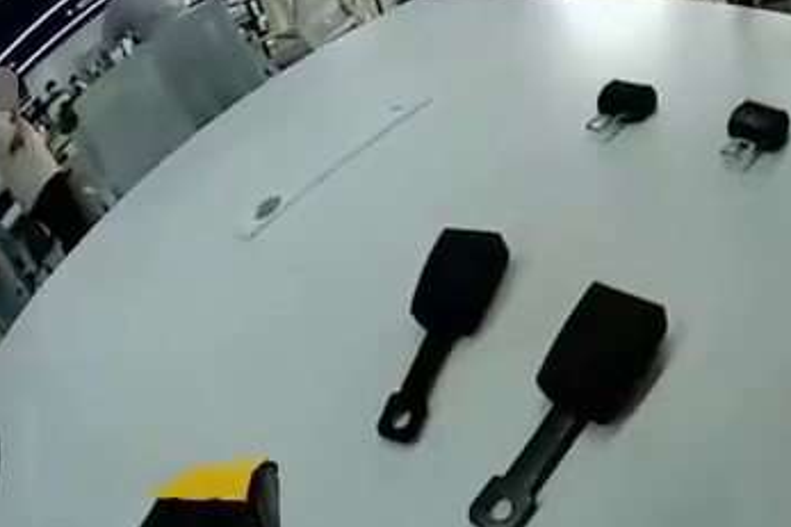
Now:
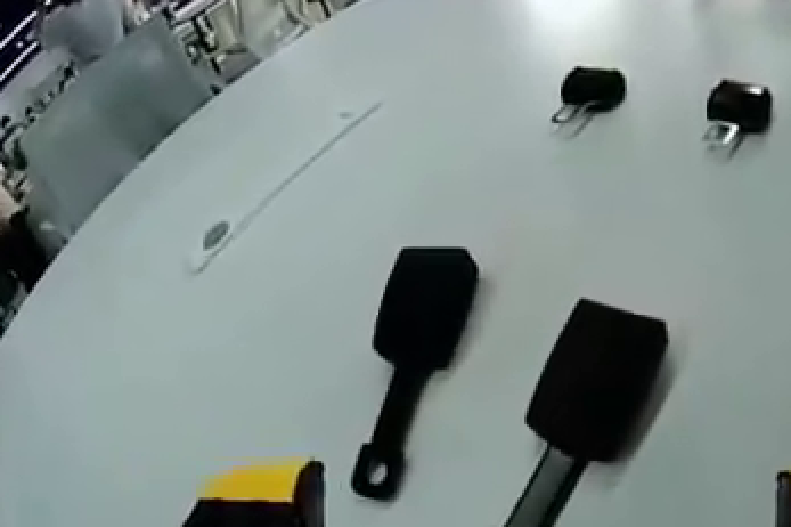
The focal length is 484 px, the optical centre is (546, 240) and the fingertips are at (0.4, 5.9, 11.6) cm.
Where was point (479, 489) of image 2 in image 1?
[490, 438]
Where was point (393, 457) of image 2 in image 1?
[417, 406]
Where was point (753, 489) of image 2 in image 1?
[735, 458]
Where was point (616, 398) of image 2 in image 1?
[617, 369]
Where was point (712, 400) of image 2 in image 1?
[706, 378]
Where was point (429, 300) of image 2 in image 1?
[463, 275]
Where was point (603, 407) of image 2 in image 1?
[604, 376]
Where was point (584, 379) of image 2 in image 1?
[590, 351]
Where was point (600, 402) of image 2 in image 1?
[602, 371]
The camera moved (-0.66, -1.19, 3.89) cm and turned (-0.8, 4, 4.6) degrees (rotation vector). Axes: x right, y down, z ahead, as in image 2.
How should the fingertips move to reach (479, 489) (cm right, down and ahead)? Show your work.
Same point in image 1: (490, 438)
Lens distortion: too large to triangulate
Depth by eye ≈ 21.6 cm
Right of the camera ≈ -3.3 cm
Down from the camera ≈ 12.4 cm
Offset = (right, down, depth) - fingertips = (-3.3, 12.4, 21.6) - (0.4, 5.9, 11.6) = (-3.7, 6.5, 10.0) cm
Between the fingers? no
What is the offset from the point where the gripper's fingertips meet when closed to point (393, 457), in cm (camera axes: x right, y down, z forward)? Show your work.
Same point in image 1: (417, 406)
Lens distortion: too large to triangulate
Depth by eye ≈ 22.8 cm
Right of the camera ≈ -8.1 cm
Down from the camera ≈ 11.5 cm
Offset = (right, down, depth) - fingertips = (-8.1, 11.5, 22.8) - (0.4, 5.9, 11.6) = (-8.5, 5.6, 11.2) cm
Between the fingers? no
